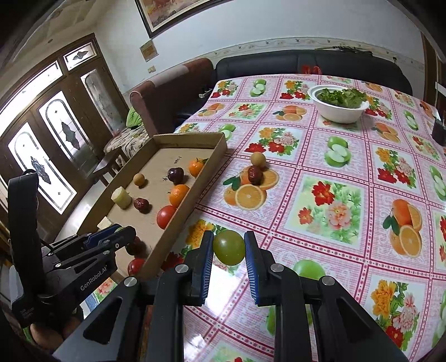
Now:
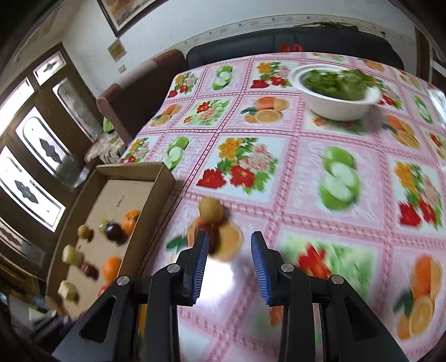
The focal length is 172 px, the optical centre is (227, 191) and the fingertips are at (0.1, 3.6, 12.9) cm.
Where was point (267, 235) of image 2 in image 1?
[294, 175]
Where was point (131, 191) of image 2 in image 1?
[187, 154]
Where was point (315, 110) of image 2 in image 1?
[324, 115]
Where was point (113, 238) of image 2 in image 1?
[175, 179]
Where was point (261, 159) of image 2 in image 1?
[288, 139]
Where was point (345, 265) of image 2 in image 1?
[343, 193]
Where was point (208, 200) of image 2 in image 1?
[258, 153]
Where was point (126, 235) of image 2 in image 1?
[187, 177]
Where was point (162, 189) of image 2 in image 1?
[221, 149]
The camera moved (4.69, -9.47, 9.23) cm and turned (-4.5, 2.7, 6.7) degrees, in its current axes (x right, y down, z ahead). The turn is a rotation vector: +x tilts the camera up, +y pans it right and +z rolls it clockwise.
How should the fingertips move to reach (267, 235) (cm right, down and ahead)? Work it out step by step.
In image 1: (294, 175)
Lens distortion: small
Corrected for the turn = (294, 175) rotated by (4.5, -2.7, -6.7) degrees = (283, 154)
Disparity in y = 154 - 235 = -81 px
Pixels from centre = 154 - 191 = -37 px
Depth = (focal length × move down - pixels from centre × move ahead) / disparity = (172 × (-9.47) - (-37) × 9.23) / (-81) = (-1628.84 - (-341.51)) / (-81) = -1287.33 / (-81) = 15.9 cm
Right of the camera ≈ 3.8 cm
Down from the camera ≈ 4.2 cm
From the fingertips = (right, down, depth) - fingertips = (3.8, 4.2, 15.9) - (0.1, 3.6, 12.9) = (3.7, 0.6, 3.0) cm
Between the fingers? no
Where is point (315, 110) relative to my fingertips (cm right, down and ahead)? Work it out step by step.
In image 1: (324, 115)
Lens distortion: too large to triangulate
Estimated depth ≈ 21.0 cm
Right of the camera ≈ 13.1 cm
Down from the camera ≈ -12.0 cm
From the fingertips = (right, down, depth) - fingertips = (13.1, -12.0, 21.0) - (0.1, 3.6, 12.9) = (13.0, -15.6, 8.1) cm
Between the fingers? no
